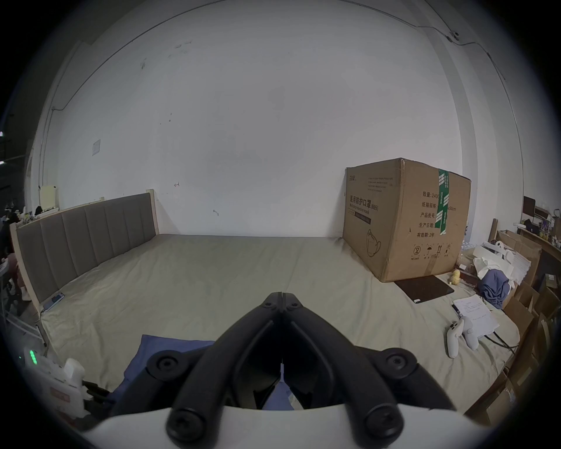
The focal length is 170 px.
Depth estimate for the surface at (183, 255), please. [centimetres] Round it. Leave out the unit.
81
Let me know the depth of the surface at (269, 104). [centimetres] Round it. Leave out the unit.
96
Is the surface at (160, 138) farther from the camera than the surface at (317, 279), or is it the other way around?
surface at (160, 138)
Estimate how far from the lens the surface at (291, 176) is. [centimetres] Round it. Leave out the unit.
109
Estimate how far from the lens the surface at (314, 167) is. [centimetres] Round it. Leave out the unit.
107
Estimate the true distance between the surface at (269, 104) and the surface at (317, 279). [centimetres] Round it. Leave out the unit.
112
